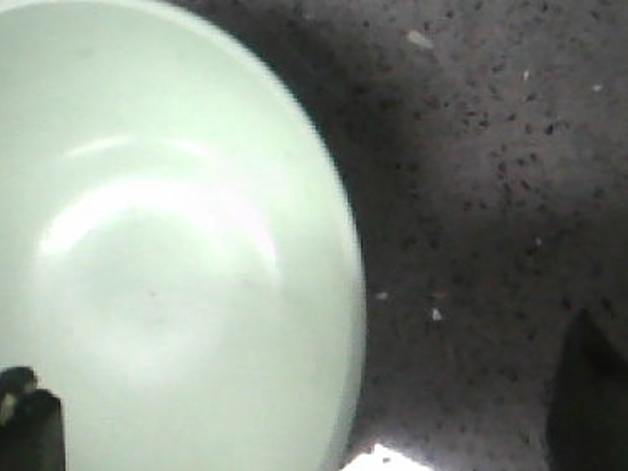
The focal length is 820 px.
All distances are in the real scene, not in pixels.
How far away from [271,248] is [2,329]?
0.078 meters

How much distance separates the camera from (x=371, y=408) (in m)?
0.205

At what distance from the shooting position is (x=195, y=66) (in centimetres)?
17.5

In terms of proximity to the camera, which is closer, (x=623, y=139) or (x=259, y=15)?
(x=623, y=139)

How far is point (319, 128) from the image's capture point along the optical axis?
8.37 inches

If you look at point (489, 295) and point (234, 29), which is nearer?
point (489, 295)

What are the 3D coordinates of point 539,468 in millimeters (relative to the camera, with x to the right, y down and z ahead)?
(52, 53, 194)

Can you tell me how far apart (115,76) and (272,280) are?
0.212 ft

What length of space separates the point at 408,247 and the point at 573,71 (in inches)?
2.28

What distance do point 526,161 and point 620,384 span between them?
0.104 metres

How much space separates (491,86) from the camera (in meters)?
0.203

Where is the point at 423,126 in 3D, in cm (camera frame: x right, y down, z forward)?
(2.8, -2.7, 20.6)

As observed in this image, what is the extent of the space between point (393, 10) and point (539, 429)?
0.356 ft

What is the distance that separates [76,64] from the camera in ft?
0.624

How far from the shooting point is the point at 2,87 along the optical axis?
0.638 ft

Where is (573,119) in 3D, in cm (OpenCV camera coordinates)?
(6.2, -2.8, 19.8)

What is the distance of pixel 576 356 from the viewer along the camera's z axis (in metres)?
0.113

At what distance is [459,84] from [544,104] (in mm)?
21

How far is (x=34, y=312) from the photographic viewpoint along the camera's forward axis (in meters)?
0.227

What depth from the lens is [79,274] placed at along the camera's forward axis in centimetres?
22.6
